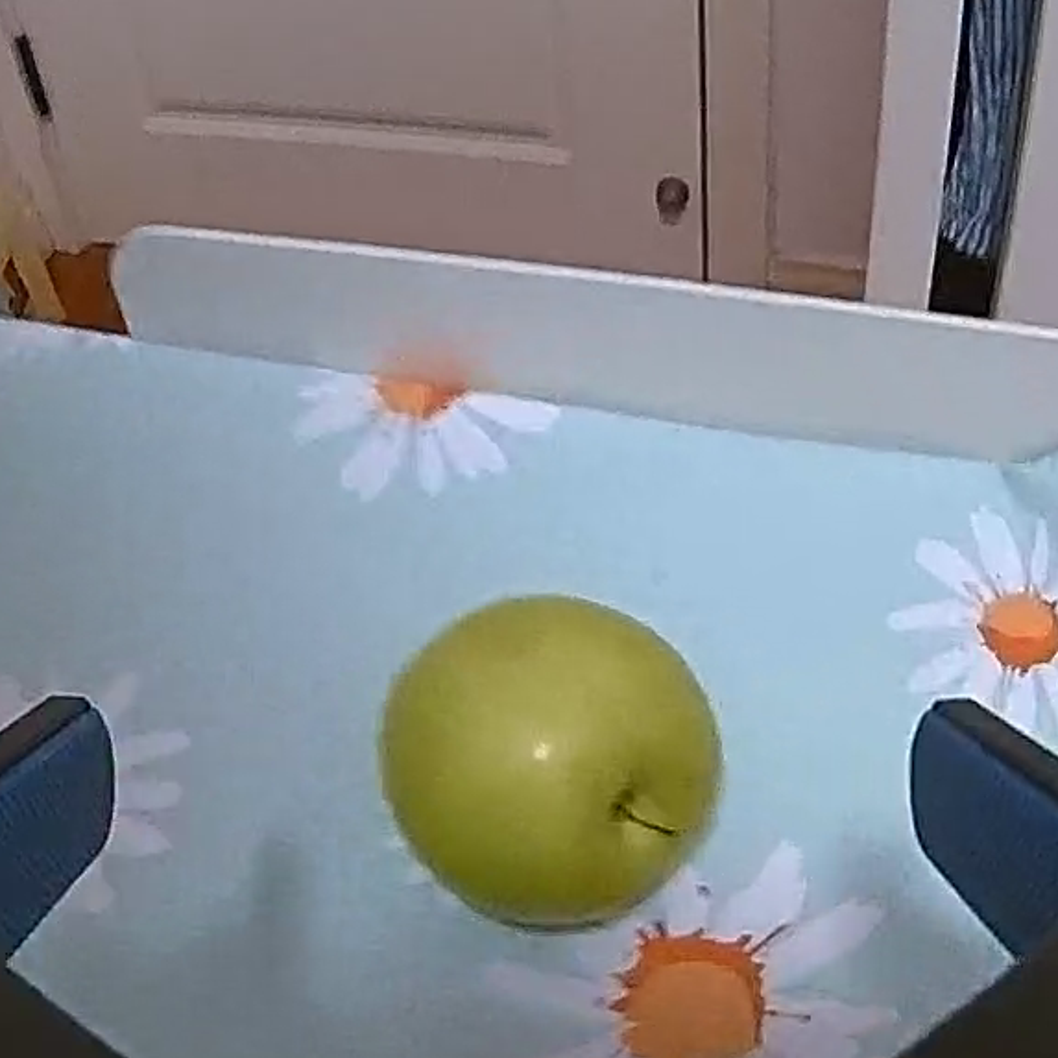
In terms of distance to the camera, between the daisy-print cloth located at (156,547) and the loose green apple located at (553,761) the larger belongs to the daisy-print cloth.
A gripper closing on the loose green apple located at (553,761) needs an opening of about 6 cm.
